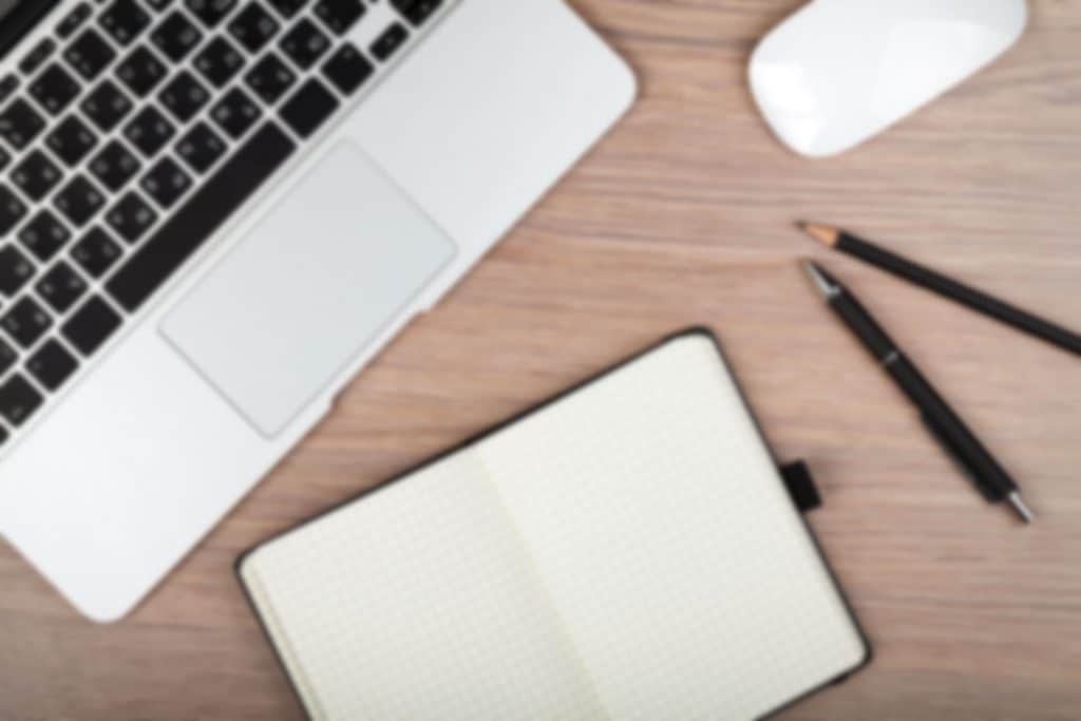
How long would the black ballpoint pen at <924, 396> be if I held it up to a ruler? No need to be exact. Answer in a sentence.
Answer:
Physically, the black ballpoint pen at <924, 396> is about 0.14 metres in length.
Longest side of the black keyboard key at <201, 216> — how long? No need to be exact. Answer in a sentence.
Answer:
The overall length of the black keyboard key at <201, 216> works out to 0.09 metres.
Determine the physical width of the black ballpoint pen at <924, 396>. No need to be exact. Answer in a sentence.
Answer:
The width of the black ballpoint pen at <924, 396> is 0.01 metres.
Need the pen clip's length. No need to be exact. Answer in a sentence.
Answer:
End to end, the pen clip spans about 0.05 metres.
